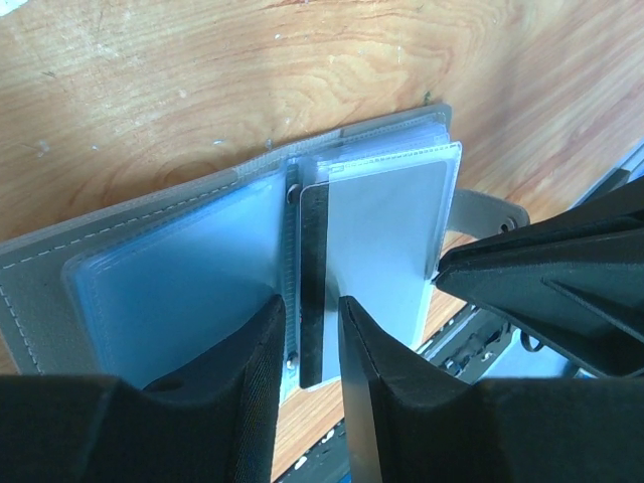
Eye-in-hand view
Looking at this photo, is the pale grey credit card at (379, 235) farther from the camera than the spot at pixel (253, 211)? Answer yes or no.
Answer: yes
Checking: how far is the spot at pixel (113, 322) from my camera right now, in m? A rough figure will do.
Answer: ~0.10 m
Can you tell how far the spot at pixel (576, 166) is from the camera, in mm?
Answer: ~323 mm
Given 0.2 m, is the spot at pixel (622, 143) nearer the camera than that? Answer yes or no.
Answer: no
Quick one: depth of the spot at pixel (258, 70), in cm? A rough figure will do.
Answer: ~11 cm
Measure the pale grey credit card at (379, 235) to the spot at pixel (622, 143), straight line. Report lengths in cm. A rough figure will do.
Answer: ~35 cm
